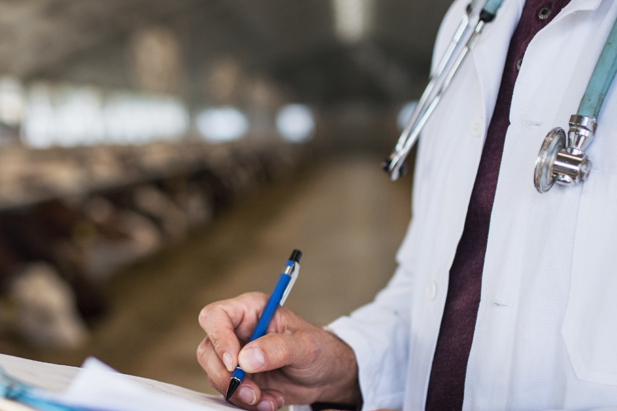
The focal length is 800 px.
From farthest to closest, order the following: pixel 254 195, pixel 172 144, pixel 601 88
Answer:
pixel 254 195, pixel 172 144, pixel 601 88

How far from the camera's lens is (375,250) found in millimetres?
8991

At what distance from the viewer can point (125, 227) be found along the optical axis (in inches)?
317

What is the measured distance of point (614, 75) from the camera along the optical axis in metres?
0.90

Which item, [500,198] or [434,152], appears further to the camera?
[434,152]

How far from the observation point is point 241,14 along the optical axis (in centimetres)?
2570

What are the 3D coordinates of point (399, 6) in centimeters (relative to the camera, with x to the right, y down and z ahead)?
(308, -688, 2870)

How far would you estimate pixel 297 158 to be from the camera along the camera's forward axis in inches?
1288

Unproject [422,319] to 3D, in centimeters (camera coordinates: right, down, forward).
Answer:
(15, 16, 111)

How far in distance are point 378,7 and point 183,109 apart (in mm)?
13492

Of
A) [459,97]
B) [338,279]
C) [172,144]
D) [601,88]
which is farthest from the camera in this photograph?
[172,144]

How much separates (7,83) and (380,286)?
15986mm

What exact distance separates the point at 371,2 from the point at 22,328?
27.0m

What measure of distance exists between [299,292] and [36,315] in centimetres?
252

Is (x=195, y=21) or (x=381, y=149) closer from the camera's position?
(x=195, y=21)

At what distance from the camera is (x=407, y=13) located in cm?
2913

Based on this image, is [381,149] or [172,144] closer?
[172,144]

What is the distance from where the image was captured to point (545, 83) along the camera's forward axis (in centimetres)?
102

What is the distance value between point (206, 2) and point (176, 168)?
38.8ft

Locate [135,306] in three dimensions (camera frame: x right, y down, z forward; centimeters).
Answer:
(-138, 81, 624)

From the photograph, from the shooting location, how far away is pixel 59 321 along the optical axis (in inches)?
196

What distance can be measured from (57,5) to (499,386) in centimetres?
1850

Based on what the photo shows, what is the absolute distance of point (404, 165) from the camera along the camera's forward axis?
1268mm
